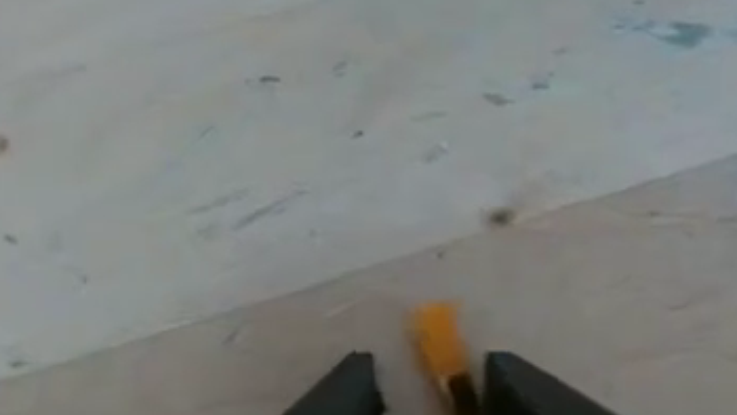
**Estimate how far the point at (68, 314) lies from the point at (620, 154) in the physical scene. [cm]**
9.1 cm

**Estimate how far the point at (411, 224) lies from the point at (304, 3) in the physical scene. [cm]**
4.0 cm

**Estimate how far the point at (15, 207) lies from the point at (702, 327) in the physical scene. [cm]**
11.0 cm

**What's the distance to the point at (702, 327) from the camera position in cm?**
11.0 cm

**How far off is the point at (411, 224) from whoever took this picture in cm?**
10.9 cm

